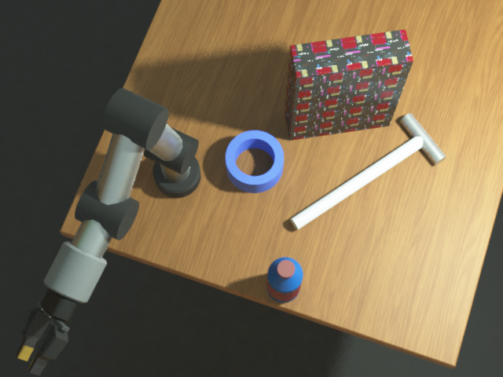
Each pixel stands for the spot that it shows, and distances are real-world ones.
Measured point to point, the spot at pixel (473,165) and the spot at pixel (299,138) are 0.34 m apart.
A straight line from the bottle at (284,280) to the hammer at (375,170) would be 0.31 m long.
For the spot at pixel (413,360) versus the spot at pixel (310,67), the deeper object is the spot at pixel (413,360).
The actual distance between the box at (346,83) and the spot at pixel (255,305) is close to 1.13 m.
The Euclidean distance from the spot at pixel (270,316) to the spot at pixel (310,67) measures 1.18 m.
